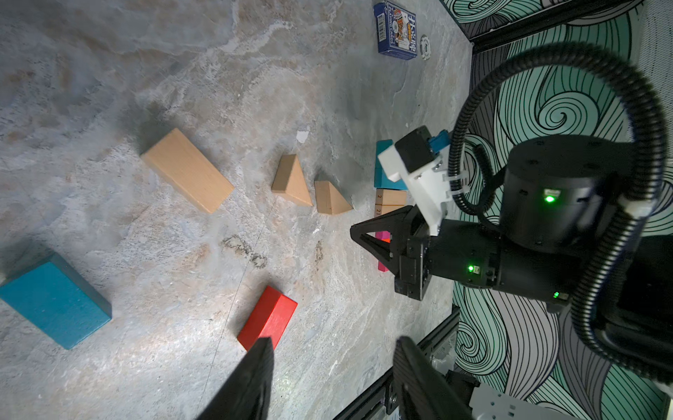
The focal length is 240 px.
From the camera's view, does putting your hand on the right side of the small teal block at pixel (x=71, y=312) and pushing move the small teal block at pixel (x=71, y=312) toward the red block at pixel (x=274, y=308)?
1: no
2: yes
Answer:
1
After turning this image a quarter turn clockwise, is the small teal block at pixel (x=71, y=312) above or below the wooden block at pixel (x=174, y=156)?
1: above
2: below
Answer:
1
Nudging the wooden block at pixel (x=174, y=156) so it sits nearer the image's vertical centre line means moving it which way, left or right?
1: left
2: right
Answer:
2
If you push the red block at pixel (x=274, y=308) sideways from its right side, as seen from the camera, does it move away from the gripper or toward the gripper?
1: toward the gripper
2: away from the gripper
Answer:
2
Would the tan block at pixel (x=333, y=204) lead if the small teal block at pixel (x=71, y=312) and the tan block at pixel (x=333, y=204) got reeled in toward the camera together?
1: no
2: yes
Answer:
1
